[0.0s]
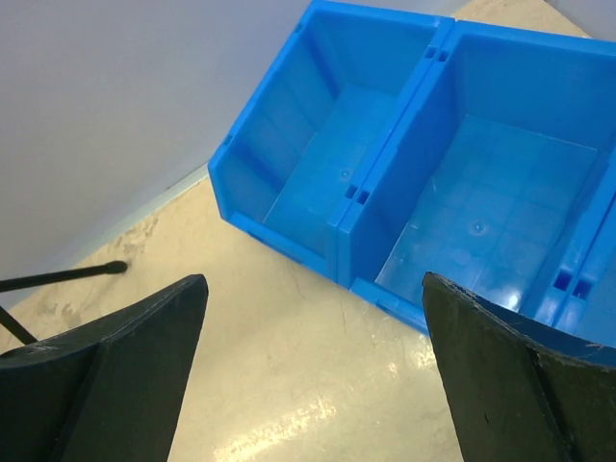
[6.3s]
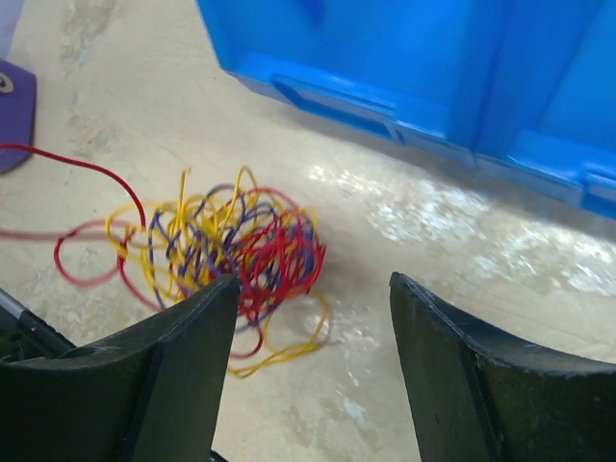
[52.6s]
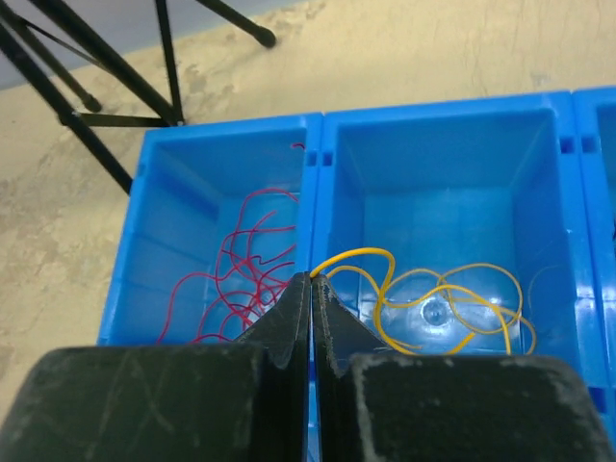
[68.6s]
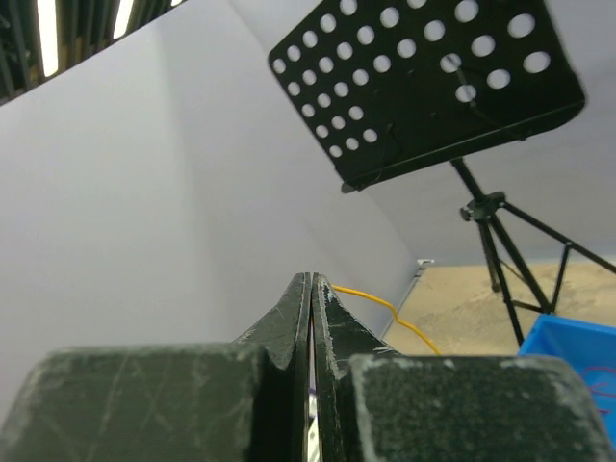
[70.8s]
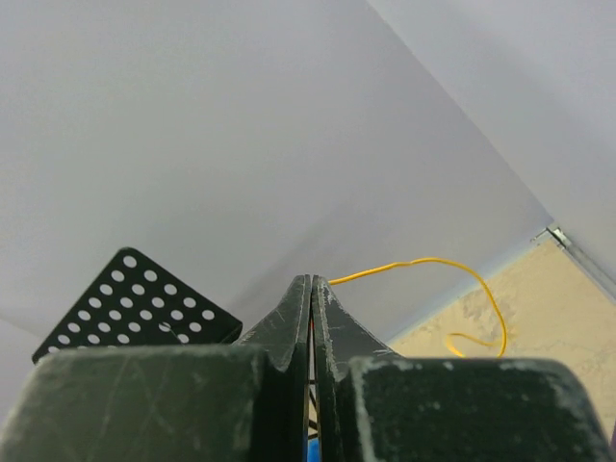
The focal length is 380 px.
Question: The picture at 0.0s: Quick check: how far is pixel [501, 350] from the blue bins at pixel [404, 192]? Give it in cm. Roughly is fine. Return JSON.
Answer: {"answer_cm": 27}

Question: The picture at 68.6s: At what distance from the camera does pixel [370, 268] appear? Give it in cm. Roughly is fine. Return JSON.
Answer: {"answer_cm": 108}

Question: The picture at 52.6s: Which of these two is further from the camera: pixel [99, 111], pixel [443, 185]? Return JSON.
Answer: {"answer": "pixel [99, 111]"}

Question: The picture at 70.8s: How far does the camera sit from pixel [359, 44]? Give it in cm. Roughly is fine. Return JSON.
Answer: {"answer_cm": 67}

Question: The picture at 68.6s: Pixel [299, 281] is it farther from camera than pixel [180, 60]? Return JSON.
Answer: {"answer": false}

